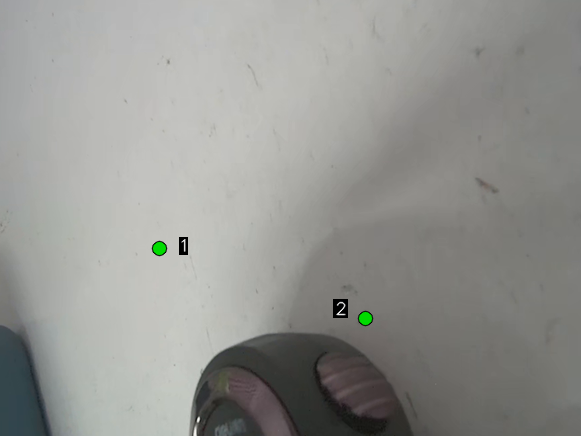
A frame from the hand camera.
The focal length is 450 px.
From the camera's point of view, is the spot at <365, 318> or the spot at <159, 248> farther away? the spot at <159, 248>
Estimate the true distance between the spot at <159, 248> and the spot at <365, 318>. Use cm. roughly 9.2 centimetres
